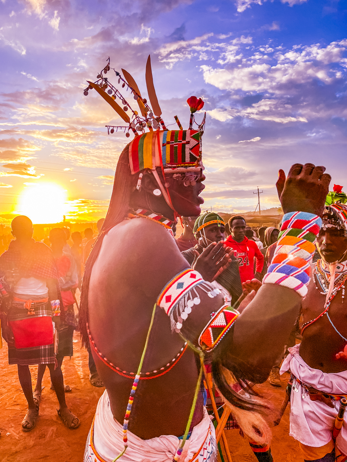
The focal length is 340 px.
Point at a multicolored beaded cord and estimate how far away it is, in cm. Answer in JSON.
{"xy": [191, 415], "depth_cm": 82.7}
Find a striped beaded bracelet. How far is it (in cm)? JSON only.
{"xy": [294, 251], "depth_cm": 69.9}
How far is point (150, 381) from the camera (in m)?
0.776
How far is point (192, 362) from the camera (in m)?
0.814
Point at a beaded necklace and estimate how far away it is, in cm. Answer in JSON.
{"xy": [132, 374], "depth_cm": 77.0}
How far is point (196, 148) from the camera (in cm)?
89.7
